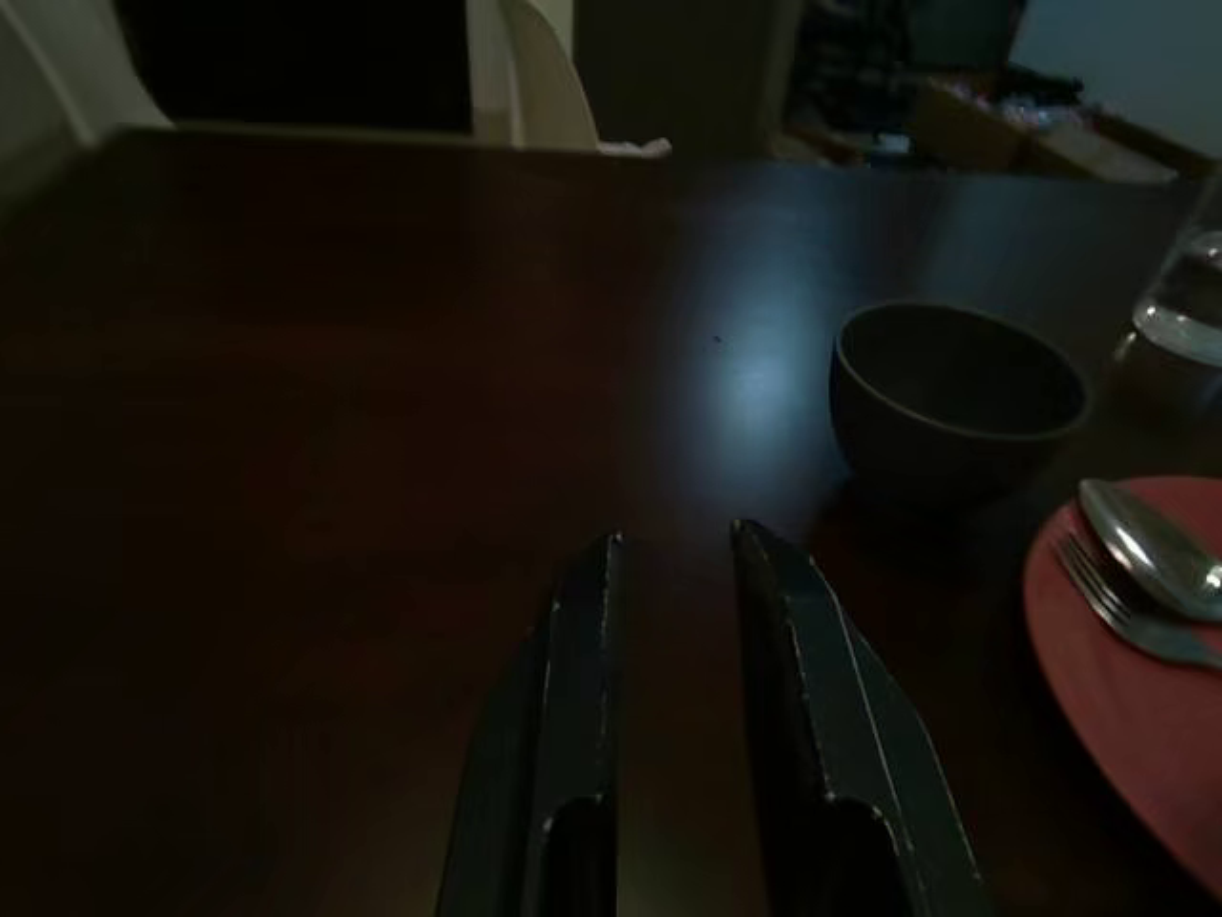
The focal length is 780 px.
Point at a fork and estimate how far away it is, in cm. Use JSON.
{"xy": [1173, 644], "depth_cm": 27.0}
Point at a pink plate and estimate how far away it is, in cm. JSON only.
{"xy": [1148, 717], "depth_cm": 24.7}
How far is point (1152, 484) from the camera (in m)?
0.324
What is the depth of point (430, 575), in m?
0.282
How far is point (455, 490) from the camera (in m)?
0.318
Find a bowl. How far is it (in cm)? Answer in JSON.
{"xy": [951, 402], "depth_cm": 34.4}
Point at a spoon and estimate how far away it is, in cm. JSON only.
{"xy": [1159, 554], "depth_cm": 29.0}
